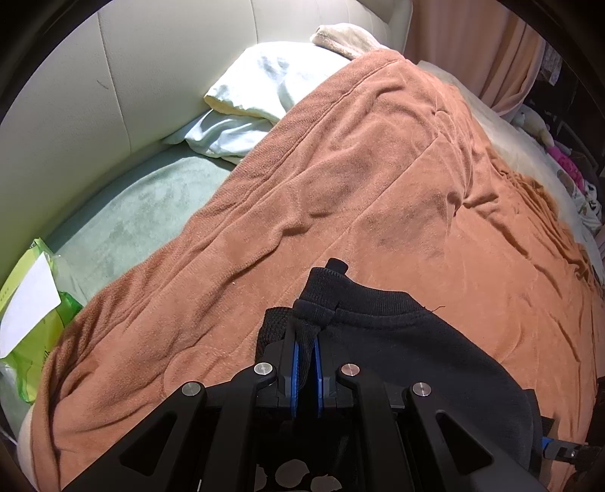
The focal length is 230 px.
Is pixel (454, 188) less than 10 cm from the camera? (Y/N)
N.

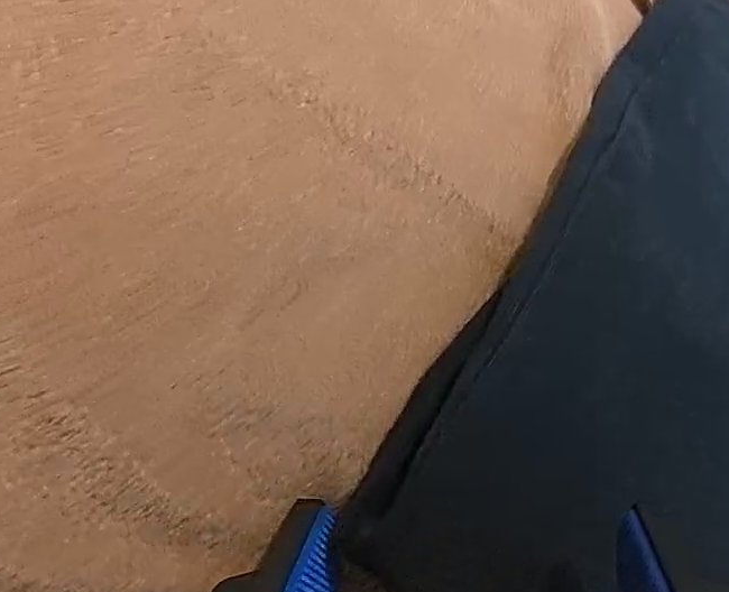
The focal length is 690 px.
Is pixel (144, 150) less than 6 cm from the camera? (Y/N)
N.

